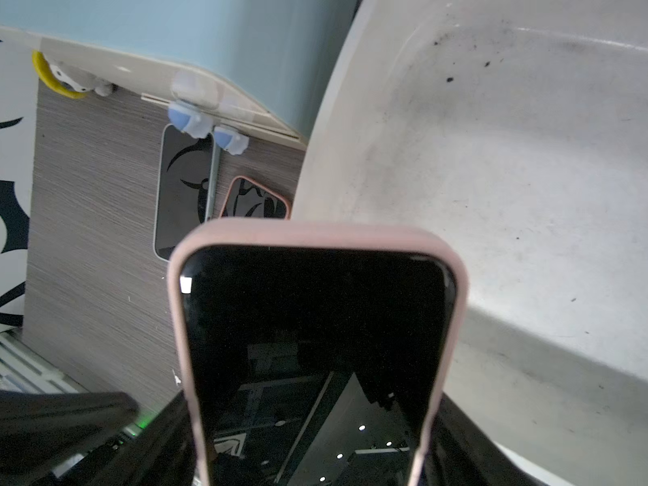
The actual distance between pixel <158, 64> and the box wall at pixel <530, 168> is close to 9.6 inches.
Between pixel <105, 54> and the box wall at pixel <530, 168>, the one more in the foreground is pixel <105, 54>.
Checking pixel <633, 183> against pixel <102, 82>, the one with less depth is pixel <633, 183>.
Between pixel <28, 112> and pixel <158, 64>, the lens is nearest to pixel <158, 64>.
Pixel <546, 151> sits 7.9 inches from the camera.
